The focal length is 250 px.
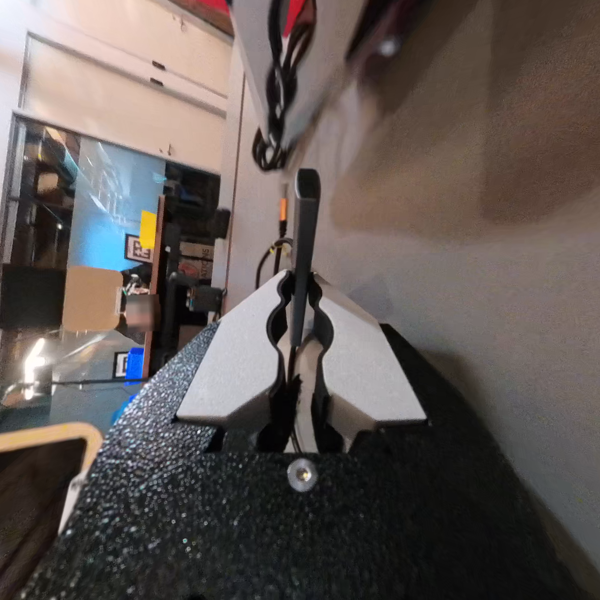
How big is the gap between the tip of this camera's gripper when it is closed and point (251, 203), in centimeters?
25.1

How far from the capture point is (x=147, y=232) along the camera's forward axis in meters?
1.709

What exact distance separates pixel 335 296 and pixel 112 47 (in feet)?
16.596

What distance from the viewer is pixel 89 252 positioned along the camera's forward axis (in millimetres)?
3146

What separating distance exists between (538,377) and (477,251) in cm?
4.4

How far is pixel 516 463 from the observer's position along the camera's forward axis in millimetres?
77

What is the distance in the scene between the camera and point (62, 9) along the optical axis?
2.981m

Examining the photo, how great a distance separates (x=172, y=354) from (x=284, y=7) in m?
1.696

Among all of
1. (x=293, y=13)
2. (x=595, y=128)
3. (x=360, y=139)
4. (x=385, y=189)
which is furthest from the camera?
(x=293, y=13)

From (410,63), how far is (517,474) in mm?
180

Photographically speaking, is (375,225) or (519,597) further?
(375,225)

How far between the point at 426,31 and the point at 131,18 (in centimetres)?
531.8

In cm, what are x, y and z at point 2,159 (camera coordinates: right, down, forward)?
(-322.5, -152.3, 273.0)

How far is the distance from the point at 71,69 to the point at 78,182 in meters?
1.341

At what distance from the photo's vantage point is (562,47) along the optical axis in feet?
0.248

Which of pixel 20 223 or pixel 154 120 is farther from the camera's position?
pixel 154 120

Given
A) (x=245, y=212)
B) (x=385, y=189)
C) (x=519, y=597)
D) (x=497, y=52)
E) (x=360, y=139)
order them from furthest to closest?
(x=245, y=212) > (x=360, y=139) > (x=385, y=189) > (x=497, y=52) > (x=519, y=597)

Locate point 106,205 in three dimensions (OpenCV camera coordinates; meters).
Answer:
(-2.486, -1.208, 3.227)

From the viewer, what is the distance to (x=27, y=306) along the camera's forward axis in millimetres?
1162

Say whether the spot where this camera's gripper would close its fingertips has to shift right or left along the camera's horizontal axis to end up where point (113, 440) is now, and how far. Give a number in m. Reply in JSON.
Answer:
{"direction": "left", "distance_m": 0.044}

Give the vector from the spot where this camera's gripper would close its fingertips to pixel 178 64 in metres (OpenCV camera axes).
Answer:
(-1.737, -3.349, 3.439)

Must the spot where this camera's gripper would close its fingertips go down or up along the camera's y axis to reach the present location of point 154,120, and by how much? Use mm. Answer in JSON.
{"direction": "up", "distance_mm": 2460}

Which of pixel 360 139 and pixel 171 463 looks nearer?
pixel 171 463

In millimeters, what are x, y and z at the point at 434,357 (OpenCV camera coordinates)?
(55, 24, 103)

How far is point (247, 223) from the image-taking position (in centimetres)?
36.6

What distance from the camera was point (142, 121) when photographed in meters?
3.391

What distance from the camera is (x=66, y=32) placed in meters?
2.979
